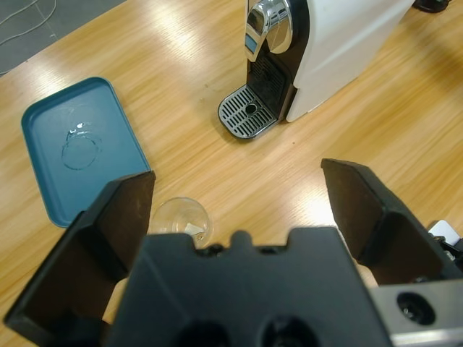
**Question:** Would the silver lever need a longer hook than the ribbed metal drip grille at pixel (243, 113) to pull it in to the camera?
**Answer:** no

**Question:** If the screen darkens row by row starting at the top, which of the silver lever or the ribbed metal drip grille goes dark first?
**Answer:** the silver lever

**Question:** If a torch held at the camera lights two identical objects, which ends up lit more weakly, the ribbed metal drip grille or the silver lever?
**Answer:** the ribbed metal drip grille

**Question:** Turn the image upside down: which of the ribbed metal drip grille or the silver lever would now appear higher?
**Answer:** the ribbed metal drip grille

